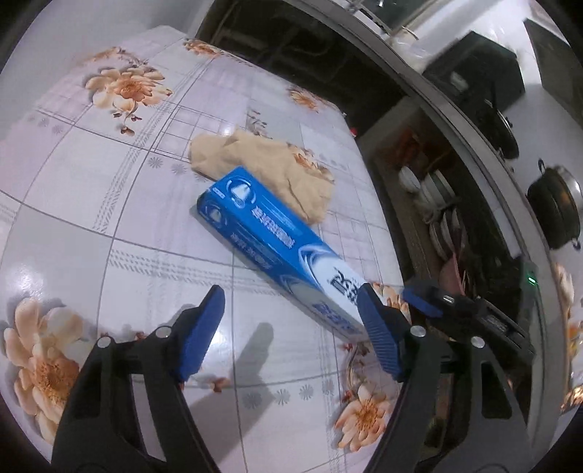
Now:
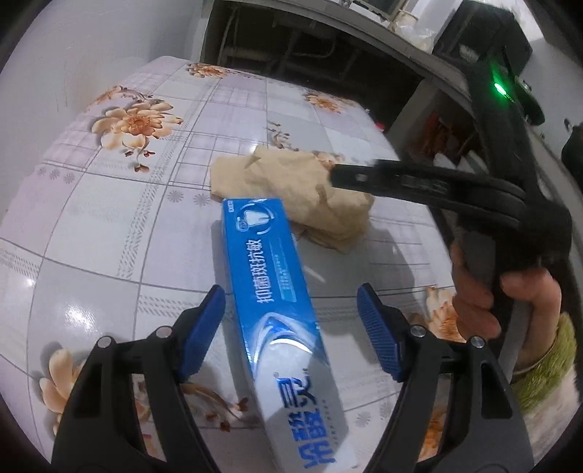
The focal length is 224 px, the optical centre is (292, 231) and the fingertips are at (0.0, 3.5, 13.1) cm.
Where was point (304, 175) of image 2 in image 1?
[275, 162]
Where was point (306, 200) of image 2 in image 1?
[273, 185]
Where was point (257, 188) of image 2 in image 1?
[231, 166]
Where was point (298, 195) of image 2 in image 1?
[267, 179]
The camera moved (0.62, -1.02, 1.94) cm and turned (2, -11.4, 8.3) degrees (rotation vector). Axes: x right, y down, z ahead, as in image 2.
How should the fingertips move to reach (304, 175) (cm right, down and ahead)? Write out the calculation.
Match in image 1: (275, 162)
Lens distortion: small
Without the rotation = (275, 162) rotated by (-2, 11.4, -8.3) degrees = (310, 170)
Parallax in x = 310 - 304 = 6 px, too small to triangulate
Estimated depth ~ 19.1 cm
Right of the camera = (x - centre x) * depth / focal length = (304 - 292) * 19.1 / 224 = 1.0 cm
Down from the camera = (y - centre y) * depth / focal length = (175 - 231) * 19.1 / 224 = -4.8 cm
Offset = (right, down, depth) - fingertips = (1.0, -4.8, 19.1) - (0.0, 3.5, 13.1) = (1.0, -8.3, 6.0) cm
Would the fingertips close on that exact spot? no
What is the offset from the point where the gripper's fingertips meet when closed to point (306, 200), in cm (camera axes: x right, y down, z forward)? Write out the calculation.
Match in image 1: (273, 185)
Lens distortion: small
Without the rotation = (273, 185) rotated by (-2, 11.4, -8.3) degrees = (312, 193)
Parallax in y = 193 - 200 = -7 px, too small to triangulate
Estimated depth ~ 18.3 cm
Right of the camera = (x - centre x) * depth / focal length = (306 - 292) * 18.3 / 224 = 1.1 cm
Down from the camera = (y - centre y) * depth / focal length = (200 - 231) * 18.3 / 224 = -2.5 cm
Offset = (right, down, depth) - fingertips = (1.1, -2.5, 18.3) - (0.0, 3.5, 13.1) = (1.1, -6.0, 5.2) cm
Would the fingertips close on that exact spot? no
